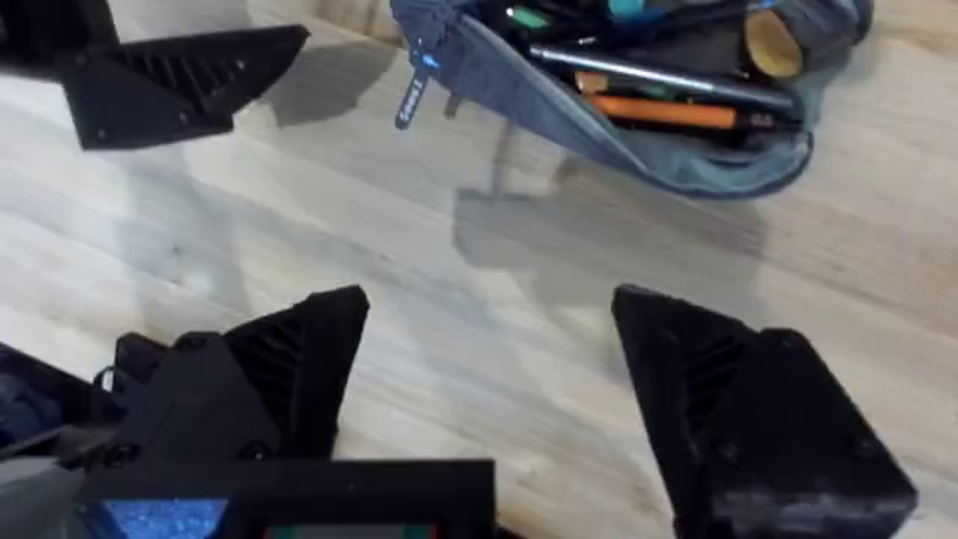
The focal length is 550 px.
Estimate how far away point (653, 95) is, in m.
0.297
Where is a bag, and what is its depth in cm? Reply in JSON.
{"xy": [460, 54], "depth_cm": 27.7}
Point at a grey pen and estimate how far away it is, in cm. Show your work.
Pixel: (776, 99)
Opposite edges: (530, 49), (797, 104)
Size in pixels = √((797 − 530)² + (104 − 49)²) = 273 px
Physical size ≈ 13.9 cm
Depth = focal length × physical size ÷ size in pixels = 550 × 13.9 ÷ 273 = 28.0 cm
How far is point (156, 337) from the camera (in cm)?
46.0
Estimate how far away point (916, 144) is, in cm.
30.3
